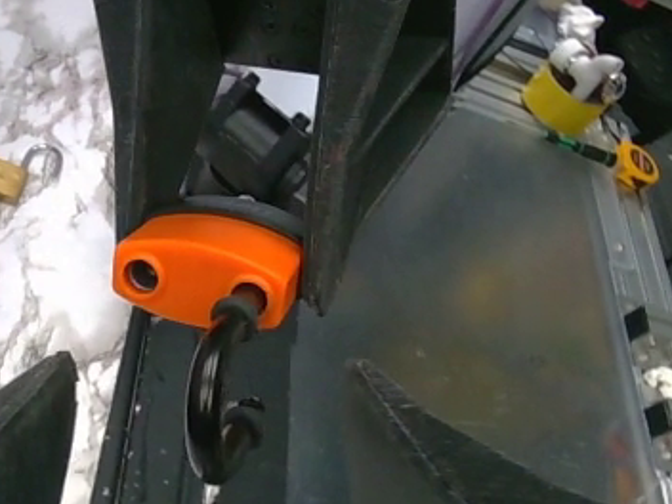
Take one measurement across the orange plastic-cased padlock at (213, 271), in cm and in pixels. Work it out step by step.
Actual span ≈ 4.3 cm
Edge pixels: (114, 256), (297, 285)
Span in the image = √((297 - 114)² + (285 - 256)²) = 185 px
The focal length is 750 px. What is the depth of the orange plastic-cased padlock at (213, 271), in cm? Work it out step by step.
Depth = focal length · actual span / span in the image = 750 · 4.3 / 185 = 17.4 cm
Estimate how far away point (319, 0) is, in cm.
20.5
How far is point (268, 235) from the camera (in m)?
0.182
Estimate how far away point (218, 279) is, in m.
0.171
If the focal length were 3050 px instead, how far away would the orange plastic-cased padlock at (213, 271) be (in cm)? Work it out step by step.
Depth = focal length · actual span / span in the image = 3050 · 4.3 / 185 = 70.9 cm
